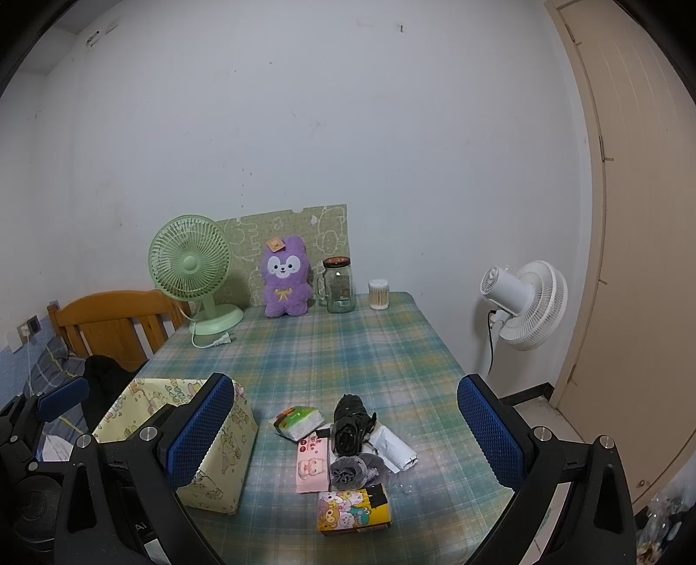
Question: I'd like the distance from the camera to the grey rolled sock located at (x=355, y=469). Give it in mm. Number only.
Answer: 239

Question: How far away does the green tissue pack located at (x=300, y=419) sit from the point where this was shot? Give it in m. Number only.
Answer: 0.317

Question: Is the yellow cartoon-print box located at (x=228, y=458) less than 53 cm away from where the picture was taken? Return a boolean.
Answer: true

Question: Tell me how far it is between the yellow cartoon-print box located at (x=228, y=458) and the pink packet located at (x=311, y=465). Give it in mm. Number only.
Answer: 98

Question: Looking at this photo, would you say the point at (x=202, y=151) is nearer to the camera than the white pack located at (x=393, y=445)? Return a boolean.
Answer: false

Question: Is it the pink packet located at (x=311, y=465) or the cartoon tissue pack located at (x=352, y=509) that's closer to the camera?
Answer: cartoon tissue pack

